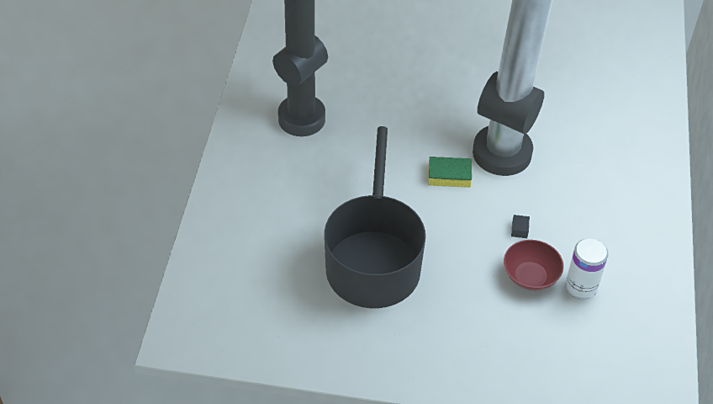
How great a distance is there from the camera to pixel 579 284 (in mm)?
2303

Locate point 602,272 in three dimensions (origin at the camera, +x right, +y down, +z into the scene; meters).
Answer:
(0.482, 0.137, 2.286)

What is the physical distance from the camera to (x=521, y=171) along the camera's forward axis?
2.548m

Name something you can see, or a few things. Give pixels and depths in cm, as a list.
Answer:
- sponge (450, 172): 250.9 cm
- can (586, 268): 226.0 cm

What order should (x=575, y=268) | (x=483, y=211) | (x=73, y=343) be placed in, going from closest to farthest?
(x=575, y=268)
(x=483, y=211)
(x=73, y=343)

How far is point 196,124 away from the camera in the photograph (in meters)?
3.781

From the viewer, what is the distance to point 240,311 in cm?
230.5

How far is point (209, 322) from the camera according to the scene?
7.504 ft

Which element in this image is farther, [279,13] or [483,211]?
[279,13]

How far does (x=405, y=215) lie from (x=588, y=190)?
0.439 metres

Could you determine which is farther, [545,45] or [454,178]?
[545,45]

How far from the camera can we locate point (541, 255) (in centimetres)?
238.7

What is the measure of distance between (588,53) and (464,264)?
0.718 m

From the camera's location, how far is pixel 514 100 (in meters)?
2.405

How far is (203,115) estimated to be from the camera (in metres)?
3.806

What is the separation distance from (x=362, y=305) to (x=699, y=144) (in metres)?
1.313

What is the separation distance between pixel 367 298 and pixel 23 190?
1683 millimetres

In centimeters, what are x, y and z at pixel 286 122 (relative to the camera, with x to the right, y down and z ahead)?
(-15.6, -17.6, 258.9)
